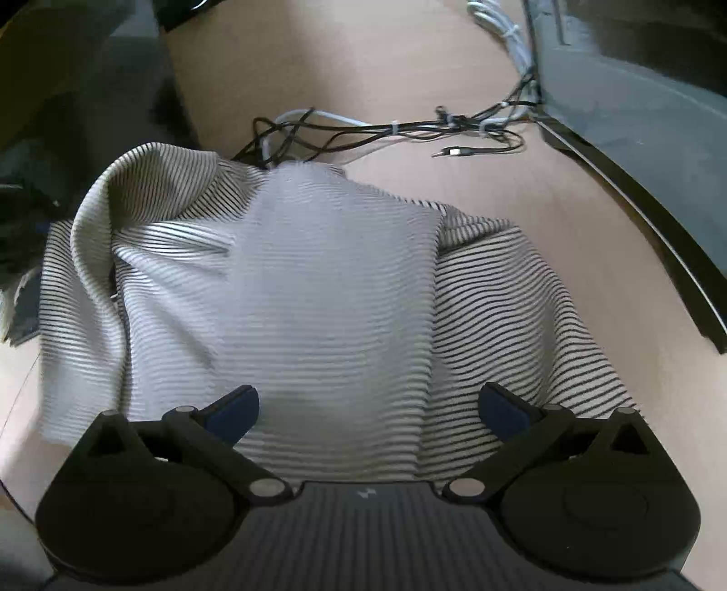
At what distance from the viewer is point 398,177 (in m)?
0.340

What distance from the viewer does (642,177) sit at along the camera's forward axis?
166 mm

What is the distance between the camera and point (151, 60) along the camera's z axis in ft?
0.678

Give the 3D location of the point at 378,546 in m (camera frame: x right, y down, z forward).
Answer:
(0.001, 0.037, 0.043)

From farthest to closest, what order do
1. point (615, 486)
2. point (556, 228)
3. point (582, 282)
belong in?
point (556, 228) → point (582, 282) → point (615, 486)

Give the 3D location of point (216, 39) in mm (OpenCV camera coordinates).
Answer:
(-226, -398, 336)

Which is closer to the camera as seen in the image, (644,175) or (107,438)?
(107,438)

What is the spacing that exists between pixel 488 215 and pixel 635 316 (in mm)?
141

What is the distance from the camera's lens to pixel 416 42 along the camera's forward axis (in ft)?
1.104

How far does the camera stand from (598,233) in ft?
0.684

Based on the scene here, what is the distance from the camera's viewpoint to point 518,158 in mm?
313

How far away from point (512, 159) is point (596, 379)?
289 mm

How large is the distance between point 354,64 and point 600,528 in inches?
19.68

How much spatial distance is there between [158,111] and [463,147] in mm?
339

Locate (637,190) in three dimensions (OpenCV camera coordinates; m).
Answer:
(0.197, -0.088, 0.177)

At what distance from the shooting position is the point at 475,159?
331 mm

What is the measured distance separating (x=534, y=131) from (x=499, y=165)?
0.116m

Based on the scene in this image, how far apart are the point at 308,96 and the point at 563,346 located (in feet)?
1.504

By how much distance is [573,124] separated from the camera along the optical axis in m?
0.254

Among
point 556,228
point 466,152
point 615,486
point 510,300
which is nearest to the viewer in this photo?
point 615,486

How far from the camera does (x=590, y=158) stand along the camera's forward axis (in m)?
0.241

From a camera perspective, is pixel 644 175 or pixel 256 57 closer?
pixel 644 175

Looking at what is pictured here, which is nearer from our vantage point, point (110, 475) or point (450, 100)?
point (110, 475)
